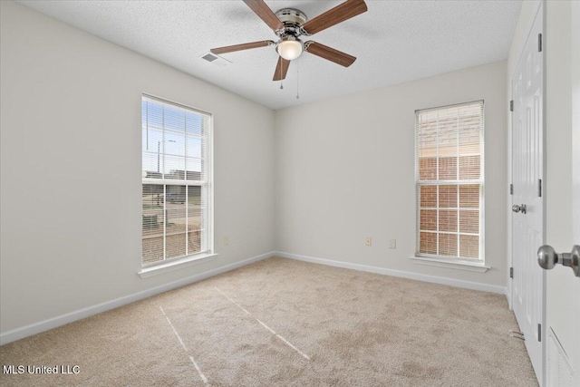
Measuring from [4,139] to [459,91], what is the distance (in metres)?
4.51

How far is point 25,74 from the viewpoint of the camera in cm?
222

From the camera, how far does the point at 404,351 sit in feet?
6.59

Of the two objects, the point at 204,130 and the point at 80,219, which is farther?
the point at 204,130

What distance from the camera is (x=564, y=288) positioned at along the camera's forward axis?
1143 mm

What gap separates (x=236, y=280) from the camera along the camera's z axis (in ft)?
11.8

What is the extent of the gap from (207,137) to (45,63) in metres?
1.78

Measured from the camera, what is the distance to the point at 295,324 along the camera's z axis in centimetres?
244

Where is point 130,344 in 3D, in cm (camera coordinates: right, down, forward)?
(-121, 115, 210)

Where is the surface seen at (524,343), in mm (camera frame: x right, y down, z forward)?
(1760, 1130, 2074)

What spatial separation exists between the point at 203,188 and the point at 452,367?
128 inches

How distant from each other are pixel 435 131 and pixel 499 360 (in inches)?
103

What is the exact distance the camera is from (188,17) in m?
2.36

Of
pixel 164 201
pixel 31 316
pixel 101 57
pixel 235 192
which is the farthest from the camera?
pixel 235 192

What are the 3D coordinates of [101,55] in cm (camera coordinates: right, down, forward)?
(-184, -134, 269)

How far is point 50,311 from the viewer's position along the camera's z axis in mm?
2346

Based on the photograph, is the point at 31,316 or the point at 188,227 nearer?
the point at 31,316

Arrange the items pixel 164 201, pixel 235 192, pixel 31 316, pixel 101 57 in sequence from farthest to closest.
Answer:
1. pixel 235 192
2. pixel 164 201
3. pixel 101 57
4. pixel 31 316

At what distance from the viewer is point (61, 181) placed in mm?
2420

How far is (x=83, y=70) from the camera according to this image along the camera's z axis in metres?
2.57

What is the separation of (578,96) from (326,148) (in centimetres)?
381

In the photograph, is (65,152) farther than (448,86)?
No

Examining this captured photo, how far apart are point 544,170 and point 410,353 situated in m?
1.45
